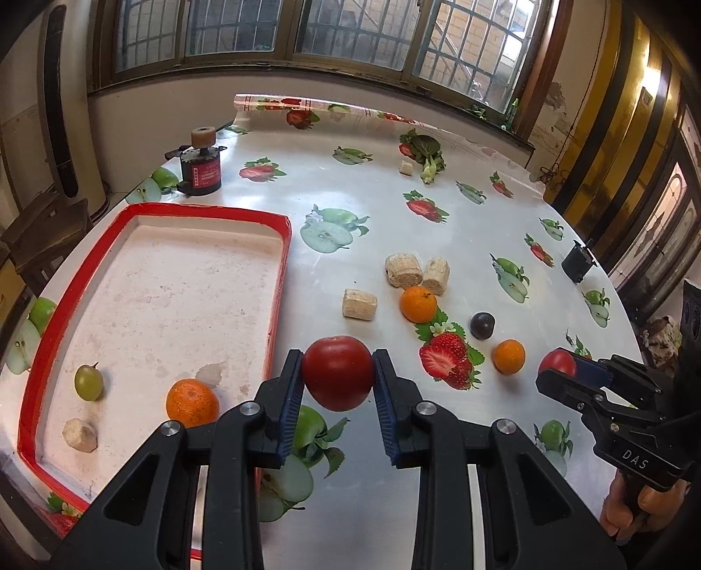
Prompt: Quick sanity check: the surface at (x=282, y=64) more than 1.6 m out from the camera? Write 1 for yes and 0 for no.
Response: 0

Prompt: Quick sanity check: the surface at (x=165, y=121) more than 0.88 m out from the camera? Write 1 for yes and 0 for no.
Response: 1

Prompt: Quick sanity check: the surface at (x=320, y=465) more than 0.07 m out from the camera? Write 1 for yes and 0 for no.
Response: 1

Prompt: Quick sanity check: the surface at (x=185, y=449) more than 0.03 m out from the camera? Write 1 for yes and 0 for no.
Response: 1

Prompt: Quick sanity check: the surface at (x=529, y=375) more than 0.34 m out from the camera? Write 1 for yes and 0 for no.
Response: 0

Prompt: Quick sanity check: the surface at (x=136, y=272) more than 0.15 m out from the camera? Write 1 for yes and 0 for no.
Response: 1

